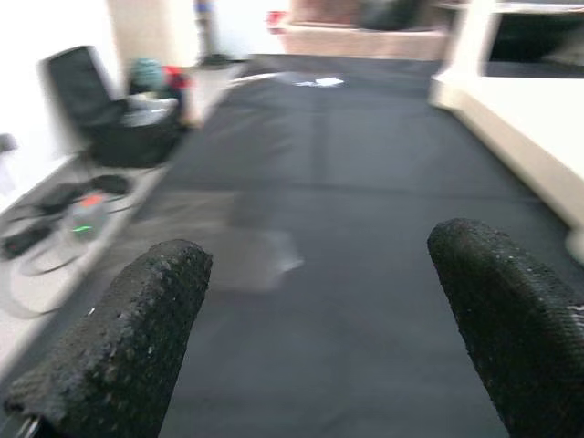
From this vantage point, how far off is the surface at (454, 302)? Tell me briefly.
Roughly 0.087 m.
Depth to the surface at (305, 46), please. Tell me briefly.
Maybe 1.293 m.
With the surface at (187, 293) as zero, what's the depth of the surface at (504, 167)? Tell me briefly.
By about 0.269 m.
how far apart the surface at (520, 342) and the surface at (305, 46)
Tell me briefly.
Roughly 1.374 m in a straight line.
Is the surface at (520, 342) more distant from the camera than 0.05 m? Write 1 for yes and 0 for no.
1
What's the camera depth reading for the surface at (540, 299)? Tell me briefly.
I'd estimate 0.064 m.
